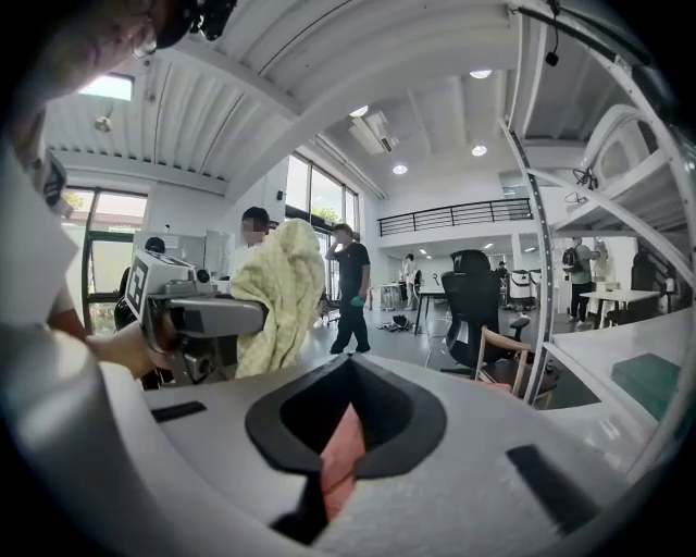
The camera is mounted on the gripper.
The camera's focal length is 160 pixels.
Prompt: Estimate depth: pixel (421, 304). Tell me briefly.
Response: Looks like 8.6ft.

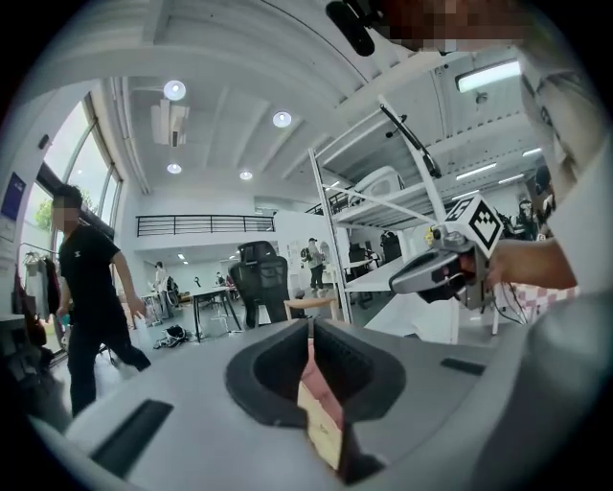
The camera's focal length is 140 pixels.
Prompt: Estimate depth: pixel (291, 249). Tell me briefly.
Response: Looks like 18.6ft.

